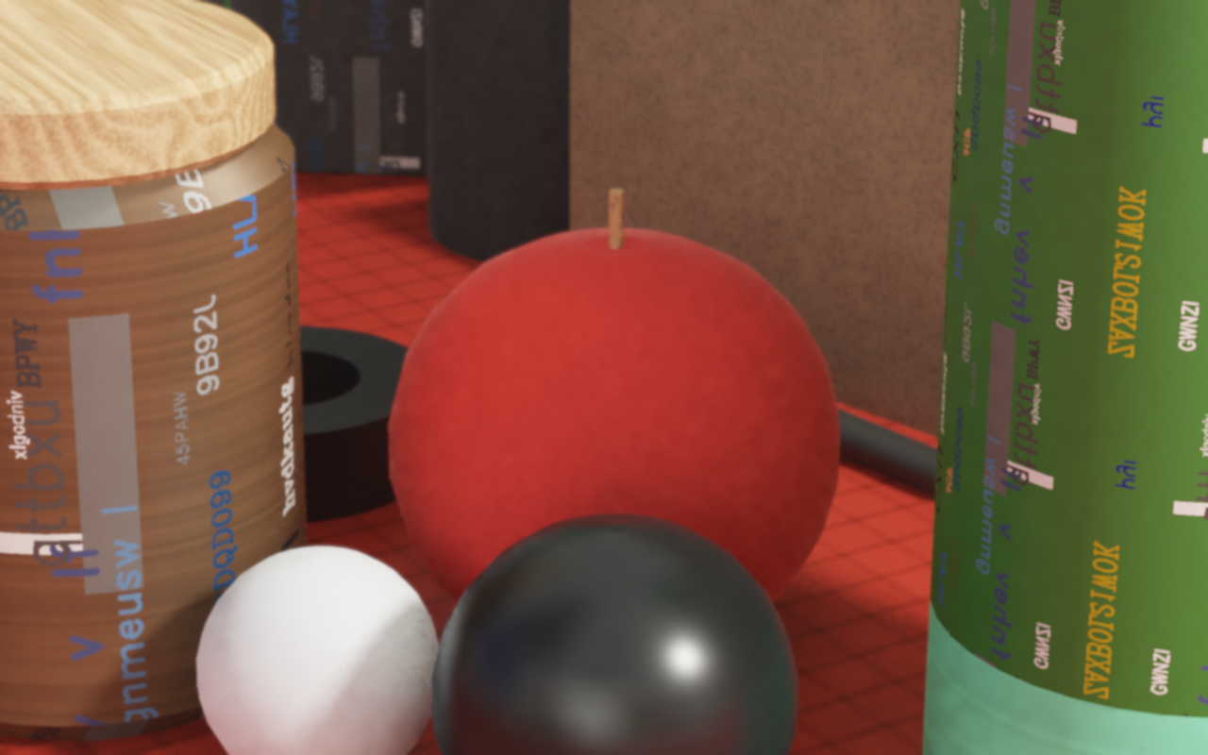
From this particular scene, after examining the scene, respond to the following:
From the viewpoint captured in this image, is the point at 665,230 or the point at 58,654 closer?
the point at 58,654

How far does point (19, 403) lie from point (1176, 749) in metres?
0.189

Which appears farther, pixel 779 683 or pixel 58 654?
pixel 58 654

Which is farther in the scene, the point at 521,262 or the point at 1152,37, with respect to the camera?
the point at 521,262

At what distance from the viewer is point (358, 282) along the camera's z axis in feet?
2.406

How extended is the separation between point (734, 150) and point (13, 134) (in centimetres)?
22.5

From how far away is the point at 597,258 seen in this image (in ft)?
1.732

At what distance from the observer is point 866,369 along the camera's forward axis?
2.151 ft

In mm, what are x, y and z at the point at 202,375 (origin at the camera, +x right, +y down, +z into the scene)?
(-65, 0, 499)

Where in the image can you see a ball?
(318, 658)

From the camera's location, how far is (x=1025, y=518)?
44.7 centimetres

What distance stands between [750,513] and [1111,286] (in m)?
0.107

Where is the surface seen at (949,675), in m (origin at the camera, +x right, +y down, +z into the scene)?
(0.053, 0.046, 0.471)

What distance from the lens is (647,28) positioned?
2.217 feet

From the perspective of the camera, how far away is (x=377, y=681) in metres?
0.485

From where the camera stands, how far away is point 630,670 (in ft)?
1.467

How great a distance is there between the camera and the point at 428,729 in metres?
0.524

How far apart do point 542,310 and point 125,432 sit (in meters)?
0.073
